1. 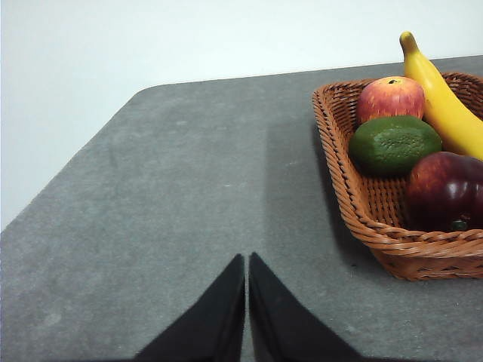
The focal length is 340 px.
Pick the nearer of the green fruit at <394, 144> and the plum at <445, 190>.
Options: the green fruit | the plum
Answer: the plum
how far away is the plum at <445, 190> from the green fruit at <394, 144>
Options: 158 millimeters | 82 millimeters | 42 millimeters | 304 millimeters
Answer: 82 millimeters
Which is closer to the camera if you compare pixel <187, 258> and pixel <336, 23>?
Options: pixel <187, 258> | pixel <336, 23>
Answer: pixel <187, 258>
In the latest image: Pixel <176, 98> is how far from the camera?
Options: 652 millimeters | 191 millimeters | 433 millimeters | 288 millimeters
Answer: 652 millimeters
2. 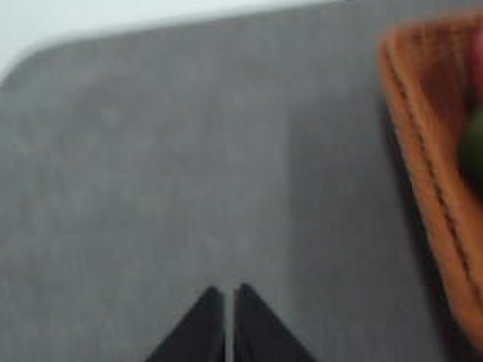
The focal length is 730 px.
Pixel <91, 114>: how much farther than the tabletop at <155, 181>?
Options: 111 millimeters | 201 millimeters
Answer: 111 millimeters
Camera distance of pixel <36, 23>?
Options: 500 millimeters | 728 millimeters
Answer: 728 millimeters
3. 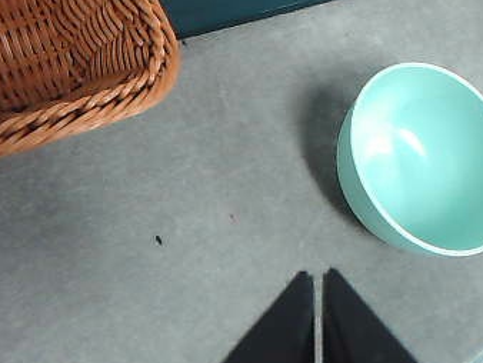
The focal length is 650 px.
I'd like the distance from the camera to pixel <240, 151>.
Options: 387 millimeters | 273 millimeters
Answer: 387 millimeters
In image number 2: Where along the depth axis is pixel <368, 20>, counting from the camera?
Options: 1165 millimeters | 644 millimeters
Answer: 644 millimeters
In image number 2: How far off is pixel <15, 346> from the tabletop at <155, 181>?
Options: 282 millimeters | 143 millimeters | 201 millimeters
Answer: 143 millimeters
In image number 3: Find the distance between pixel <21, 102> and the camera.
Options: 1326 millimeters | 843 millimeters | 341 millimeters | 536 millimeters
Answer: 341 millimeters
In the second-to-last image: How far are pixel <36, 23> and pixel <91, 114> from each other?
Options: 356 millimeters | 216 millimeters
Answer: 216 millimeters
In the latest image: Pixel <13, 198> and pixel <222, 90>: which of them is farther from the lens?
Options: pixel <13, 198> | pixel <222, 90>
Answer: pixel <222, 90>
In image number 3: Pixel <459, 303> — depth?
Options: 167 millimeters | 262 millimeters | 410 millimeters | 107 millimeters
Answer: 410 millimeters
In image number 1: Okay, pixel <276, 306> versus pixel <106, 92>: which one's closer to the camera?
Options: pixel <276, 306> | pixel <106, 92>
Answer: pixel <276, 306>
